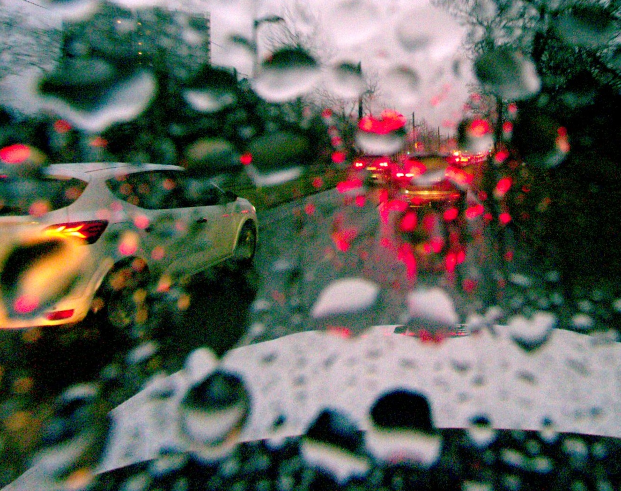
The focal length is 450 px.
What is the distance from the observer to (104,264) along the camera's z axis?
14.1 feet

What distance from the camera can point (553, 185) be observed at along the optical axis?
11.7 metres

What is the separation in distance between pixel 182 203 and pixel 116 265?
3.72 feet

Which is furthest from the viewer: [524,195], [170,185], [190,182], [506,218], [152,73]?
[524,195]

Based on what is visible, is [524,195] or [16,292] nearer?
[16,292]

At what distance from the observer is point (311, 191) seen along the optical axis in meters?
18.9

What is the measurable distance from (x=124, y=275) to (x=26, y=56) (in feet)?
117

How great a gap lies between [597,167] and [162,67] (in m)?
10.6

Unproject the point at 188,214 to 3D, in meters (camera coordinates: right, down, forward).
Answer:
(-1.26, -0.37, 5.49)

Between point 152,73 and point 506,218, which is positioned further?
point 152,73

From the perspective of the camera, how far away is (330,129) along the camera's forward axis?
60.8 meters

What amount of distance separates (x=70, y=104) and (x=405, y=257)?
34.4 m

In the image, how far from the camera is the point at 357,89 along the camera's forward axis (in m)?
29.8

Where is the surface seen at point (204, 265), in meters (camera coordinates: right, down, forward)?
(-1.13, 0.18, 5.86)

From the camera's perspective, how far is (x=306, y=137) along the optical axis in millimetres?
20437

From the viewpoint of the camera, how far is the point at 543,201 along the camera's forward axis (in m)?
10.2

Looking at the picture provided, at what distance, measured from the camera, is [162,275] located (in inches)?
200

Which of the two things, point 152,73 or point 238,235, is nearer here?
point 238,235

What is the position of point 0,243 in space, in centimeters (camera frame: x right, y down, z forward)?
(-194, -7, 363)

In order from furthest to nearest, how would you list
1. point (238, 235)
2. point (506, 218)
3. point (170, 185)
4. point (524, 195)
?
1. point (524, 195)
2. point (506, 218)
3. point (238, 235)
4. point (170, 185)

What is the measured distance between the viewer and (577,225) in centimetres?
688

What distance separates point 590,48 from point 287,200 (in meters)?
14.8

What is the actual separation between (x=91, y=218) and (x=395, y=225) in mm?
7250
